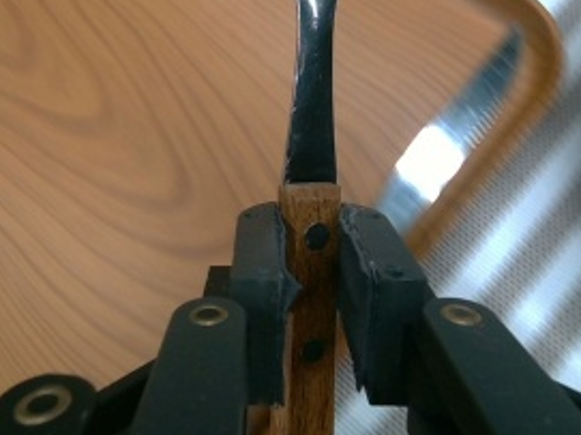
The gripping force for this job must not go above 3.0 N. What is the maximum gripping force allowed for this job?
3.0 N
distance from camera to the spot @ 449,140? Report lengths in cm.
17.8 cm
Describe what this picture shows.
A black two-fingered gripper grasps a wooden-handled metal utensil above a wood-grain surface, with a shiny metal piece and a brown-rimmed, silvery textured item to the right.
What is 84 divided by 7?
12
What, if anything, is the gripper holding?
The gripper is holding a utensil by its brown wooden handle.
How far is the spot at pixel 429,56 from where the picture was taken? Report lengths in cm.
18.6 cm
